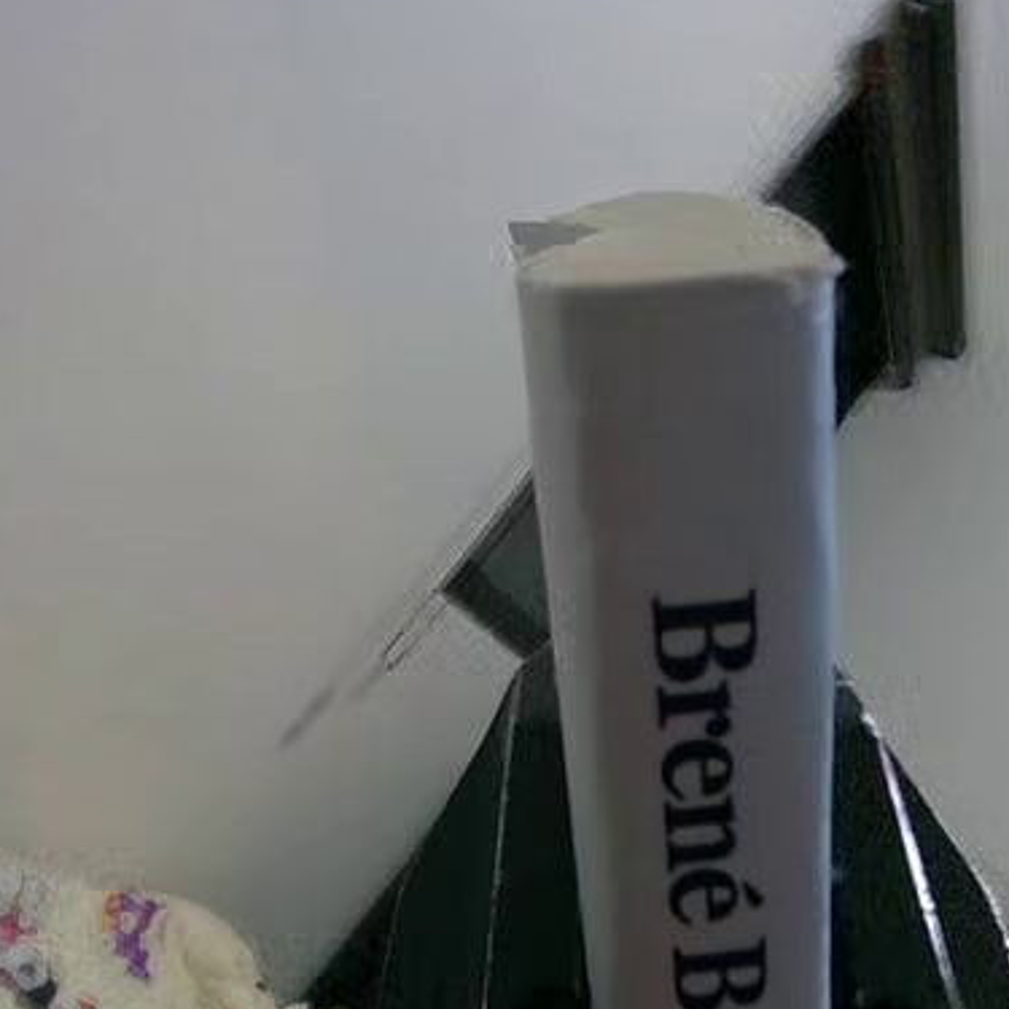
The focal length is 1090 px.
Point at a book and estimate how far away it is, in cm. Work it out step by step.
Location: (674, 310)
Edges: (561, 692), (830, 692)
Apparent size = 830 - 561 = 269 px
Physical size ~ 1.5 cm
Depth = focal length * physical size / apparent size = 1090 * 1.5 / 269 = 6.1 cm
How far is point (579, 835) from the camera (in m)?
0.064
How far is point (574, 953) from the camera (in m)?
0.071
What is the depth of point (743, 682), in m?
0.061
